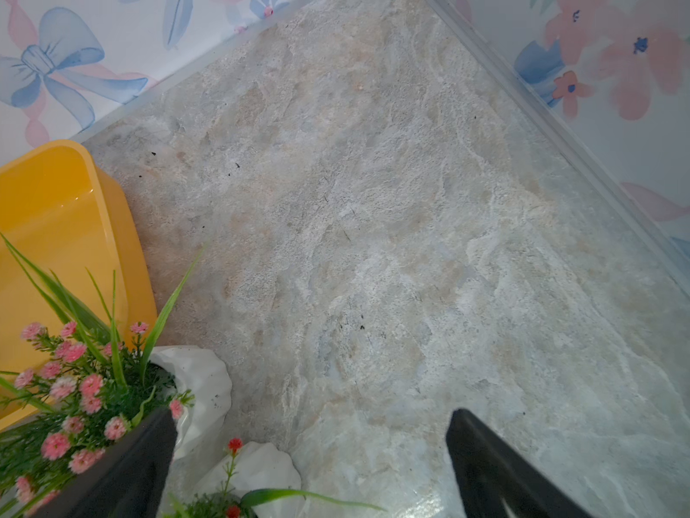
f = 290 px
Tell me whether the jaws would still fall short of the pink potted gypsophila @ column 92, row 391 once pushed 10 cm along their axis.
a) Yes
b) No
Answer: b
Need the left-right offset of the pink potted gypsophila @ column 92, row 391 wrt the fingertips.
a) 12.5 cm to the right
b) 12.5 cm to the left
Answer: b
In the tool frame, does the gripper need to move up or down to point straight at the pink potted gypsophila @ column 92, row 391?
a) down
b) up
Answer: a
